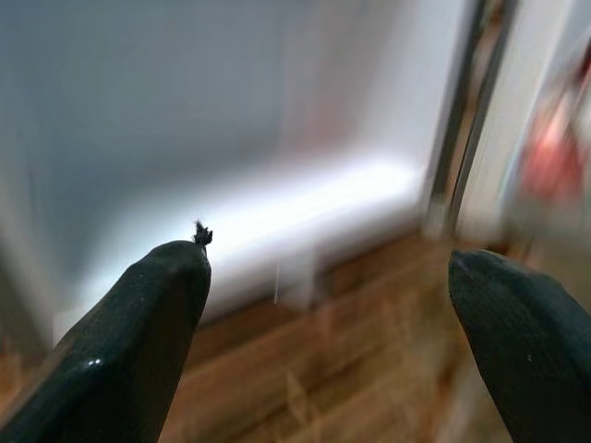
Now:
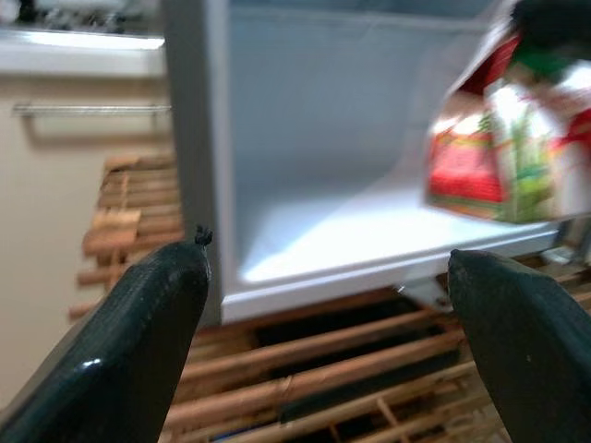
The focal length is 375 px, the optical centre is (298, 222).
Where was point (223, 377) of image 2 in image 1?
out of view
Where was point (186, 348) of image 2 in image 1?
on the gripper
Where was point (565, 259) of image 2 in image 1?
hidden
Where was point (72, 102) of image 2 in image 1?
out of view
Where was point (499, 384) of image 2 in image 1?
on the gripper
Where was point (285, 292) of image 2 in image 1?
hidden
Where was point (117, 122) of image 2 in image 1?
out of view
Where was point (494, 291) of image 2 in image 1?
on the gripper
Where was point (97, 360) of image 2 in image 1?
on the gripper
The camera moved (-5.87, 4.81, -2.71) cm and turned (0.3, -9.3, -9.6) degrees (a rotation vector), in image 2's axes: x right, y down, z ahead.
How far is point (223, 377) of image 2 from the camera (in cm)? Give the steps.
Match in image 1: out of view, so can't triangulate
Depth by eye ≈ 26.1 cm
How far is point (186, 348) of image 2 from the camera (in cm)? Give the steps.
Match in image 1: it moves with the camera, so can't triangulate
Depth by eye ≈ 8.5 cm
